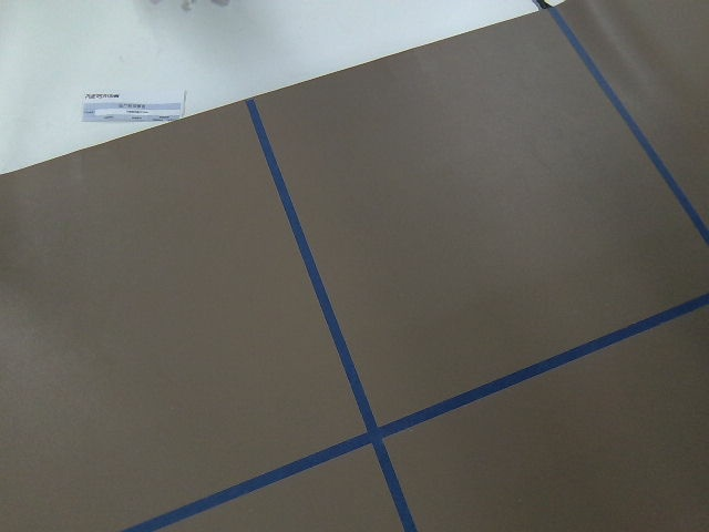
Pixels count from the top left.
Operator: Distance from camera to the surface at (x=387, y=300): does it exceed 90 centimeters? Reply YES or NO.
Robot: NO
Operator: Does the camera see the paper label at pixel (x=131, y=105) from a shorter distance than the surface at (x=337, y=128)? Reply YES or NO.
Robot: NO
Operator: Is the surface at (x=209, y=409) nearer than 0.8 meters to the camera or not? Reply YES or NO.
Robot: YES
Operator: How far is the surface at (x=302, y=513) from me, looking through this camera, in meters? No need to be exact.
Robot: I'd estimate 0.45 meters.
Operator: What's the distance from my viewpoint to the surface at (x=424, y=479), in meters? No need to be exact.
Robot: The surface at (x=424, y=479) sits about 0.46 meters away.
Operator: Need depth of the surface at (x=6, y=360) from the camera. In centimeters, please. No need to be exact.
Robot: The depth is 50 centimeters.
